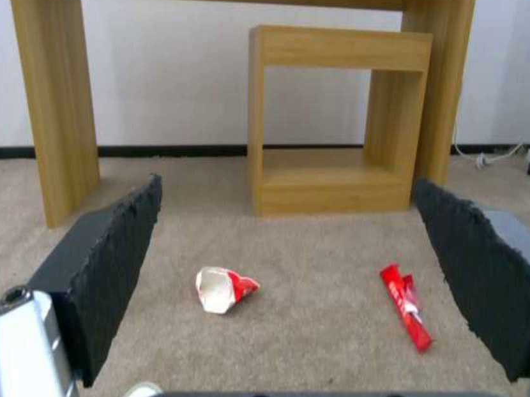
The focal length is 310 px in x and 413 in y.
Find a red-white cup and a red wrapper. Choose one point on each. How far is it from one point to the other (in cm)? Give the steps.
Red-white cup: at (224, 288), depth ≈ 70.4 cm
Red wrapper: at (408, 314), depth ≈ 68.7 cm
Offset in the image plane ≈ 42.2 cm
Depth offset = 70.4 − 68.7 = 1.7 cm
Total distance = √(offset in the image plane² + depth offset²) = √(42.2² + 1.7²) = 42.2 cm
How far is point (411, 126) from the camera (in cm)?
110.5
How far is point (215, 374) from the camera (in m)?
0.573
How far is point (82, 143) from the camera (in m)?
1.179
